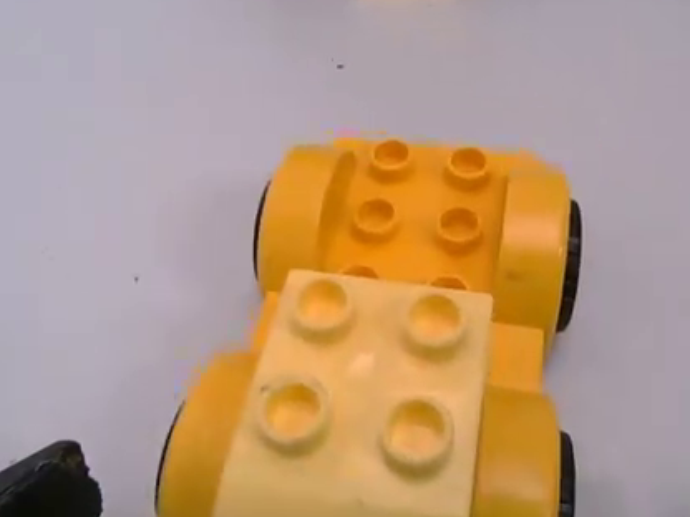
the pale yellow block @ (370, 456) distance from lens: 8.2 centimetres
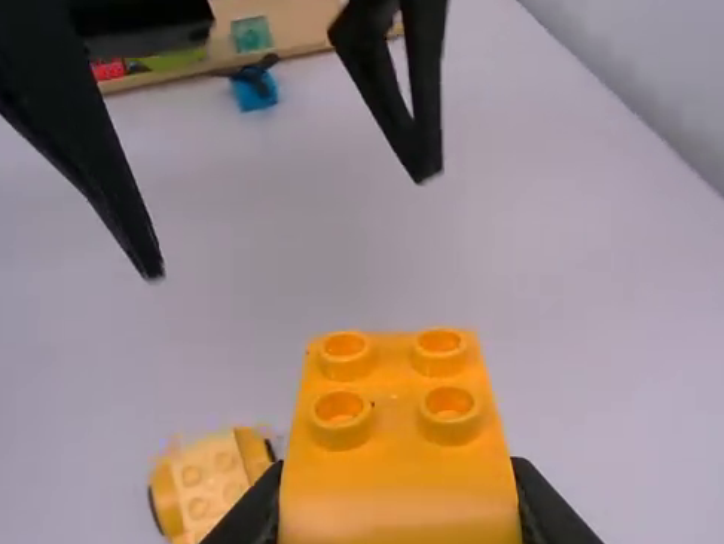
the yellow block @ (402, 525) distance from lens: 7.3 centimetres
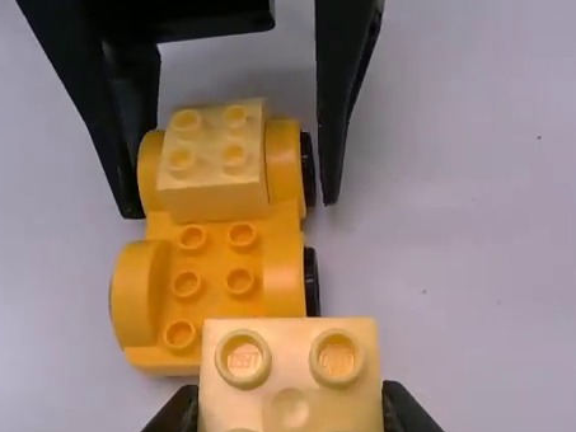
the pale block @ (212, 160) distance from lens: 15.1 centimetres
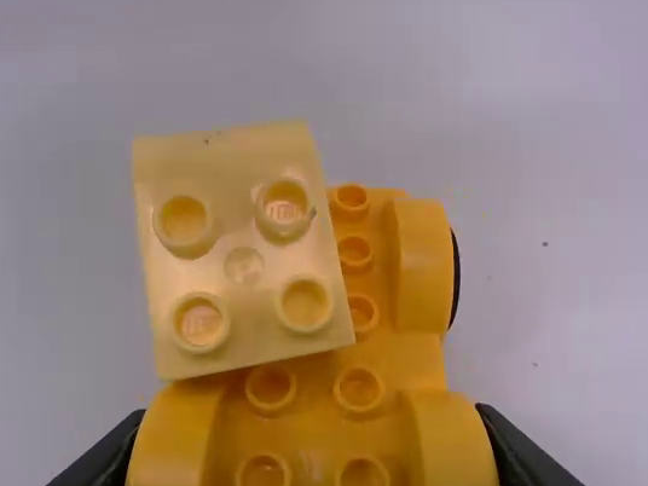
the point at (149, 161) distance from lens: 8.4 centimetres
